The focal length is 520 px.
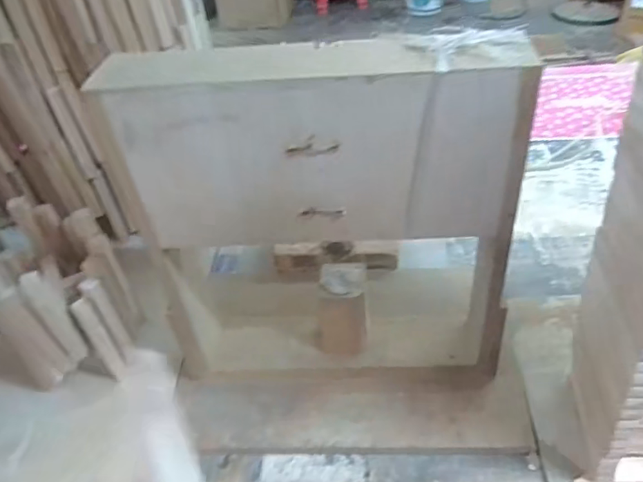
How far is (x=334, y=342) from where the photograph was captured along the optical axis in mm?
678

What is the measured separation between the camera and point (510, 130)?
439mm

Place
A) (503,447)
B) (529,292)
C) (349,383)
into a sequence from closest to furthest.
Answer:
(503,447) → (349,383) → (529,292)

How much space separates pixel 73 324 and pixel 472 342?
50.7cm

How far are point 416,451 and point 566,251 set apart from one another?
1.428ft

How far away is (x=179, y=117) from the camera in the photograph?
44.5 centimetres

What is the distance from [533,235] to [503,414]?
1.186 ft

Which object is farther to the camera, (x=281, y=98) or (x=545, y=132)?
(x=545, y=132)

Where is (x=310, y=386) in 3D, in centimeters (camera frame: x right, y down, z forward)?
(-1.4, 19.0, 67.8)

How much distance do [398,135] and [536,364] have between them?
424mm

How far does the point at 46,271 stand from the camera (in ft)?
2.349

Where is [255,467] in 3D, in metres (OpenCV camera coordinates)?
(-0.080, 0.277, 0.637)

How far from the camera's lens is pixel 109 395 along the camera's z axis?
2.394 feet

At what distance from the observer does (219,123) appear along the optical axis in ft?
1.479

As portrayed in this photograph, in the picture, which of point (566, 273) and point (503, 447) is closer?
point (503, 447)

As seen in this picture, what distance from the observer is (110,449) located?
0.720 metres

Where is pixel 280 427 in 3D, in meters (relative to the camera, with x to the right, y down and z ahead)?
(-0.052, 0.236, 0.657)

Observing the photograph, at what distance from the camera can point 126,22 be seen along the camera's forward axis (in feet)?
2.133

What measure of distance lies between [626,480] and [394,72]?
524 mm

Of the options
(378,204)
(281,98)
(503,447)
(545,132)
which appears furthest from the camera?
(545,132)

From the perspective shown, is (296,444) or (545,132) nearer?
(296,444)

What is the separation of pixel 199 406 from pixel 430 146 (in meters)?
0.462

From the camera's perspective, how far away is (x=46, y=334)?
0.649 m
